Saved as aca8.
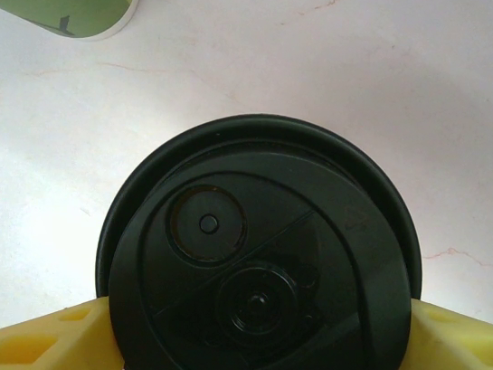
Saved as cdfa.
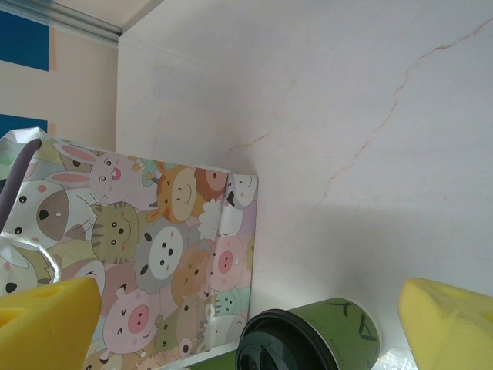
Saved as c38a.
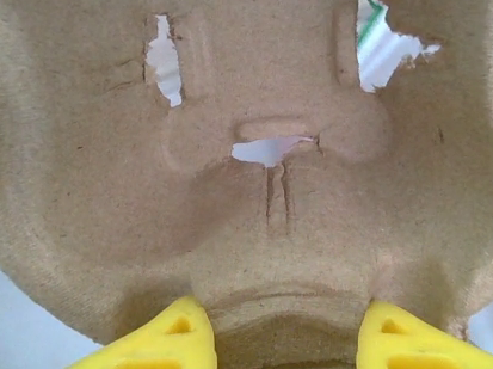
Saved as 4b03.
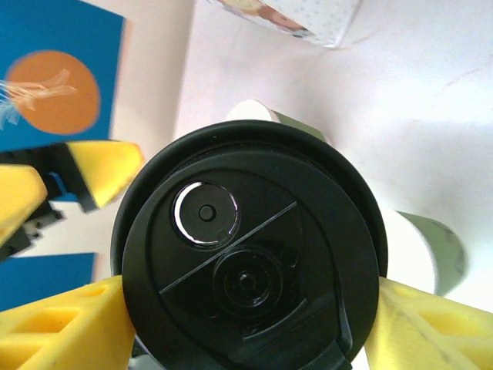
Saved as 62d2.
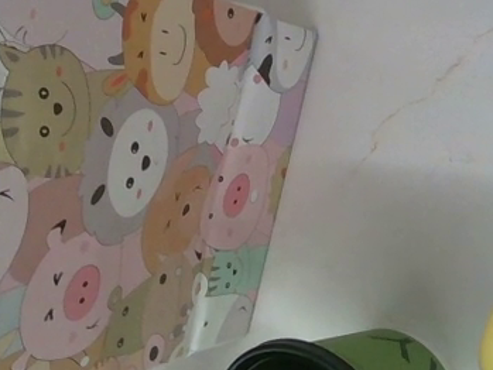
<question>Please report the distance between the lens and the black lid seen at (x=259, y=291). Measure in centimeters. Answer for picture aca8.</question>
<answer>8.3 cm</answer>
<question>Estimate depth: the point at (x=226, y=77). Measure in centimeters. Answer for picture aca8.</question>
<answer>20.8 cm</answer>
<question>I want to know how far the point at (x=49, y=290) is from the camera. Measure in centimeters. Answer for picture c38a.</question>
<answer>8.7 cm</answer>
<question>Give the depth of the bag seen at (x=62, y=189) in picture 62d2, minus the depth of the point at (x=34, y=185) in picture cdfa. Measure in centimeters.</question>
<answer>3.5 cm</answer>
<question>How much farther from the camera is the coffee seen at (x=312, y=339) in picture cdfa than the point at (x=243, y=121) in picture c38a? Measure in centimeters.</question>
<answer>8.5 cm</answer>
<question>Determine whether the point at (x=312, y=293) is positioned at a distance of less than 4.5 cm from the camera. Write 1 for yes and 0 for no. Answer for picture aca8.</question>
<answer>0</answer>
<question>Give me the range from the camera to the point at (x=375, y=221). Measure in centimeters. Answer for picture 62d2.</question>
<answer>33.2 cm</answer>
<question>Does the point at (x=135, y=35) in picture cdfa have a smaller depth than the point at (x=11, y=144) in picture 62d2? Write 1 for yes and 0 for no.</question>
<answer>0</answer>
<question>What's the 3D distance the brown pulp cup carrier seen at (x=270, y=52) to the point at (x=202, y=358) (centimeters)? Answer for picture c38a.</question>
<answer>6.9 cm</answer>
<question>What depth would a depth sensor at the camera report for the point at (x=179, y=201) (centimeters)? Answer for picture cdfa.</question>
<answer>28.9 cm</answer>
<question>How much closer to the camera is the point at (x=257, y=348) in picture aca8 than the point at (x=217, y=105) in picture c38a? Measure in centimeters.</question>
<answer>3.0 cm</answer>
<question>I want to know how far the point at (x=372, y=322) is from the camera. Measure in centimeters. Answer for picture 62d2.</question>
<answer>33.3 cm</answer>
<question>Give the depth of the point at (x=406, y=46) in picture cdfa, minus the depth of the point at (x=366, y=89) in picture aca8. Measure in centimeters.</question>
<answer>5.5 cm</answer>
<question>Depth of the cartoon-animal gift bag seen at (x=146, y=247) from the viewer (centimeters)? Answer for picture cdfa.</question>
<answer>26.6 cm</answer>
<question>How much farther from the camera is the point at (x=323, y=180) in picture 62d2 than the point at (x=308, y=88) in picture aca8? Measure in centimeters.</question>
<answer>14.4 cm</answer>
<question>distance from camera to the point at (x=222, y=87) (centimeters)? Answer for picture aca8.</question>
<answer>20.8 cm</answer>
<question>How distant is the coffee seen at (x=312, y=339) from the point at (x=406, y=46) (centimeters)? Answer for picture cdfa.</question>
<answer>25.1 cm</answer>
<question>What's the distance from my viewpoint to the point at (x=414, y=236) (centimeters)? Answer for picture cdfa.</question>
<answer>25.4 cm</answer>
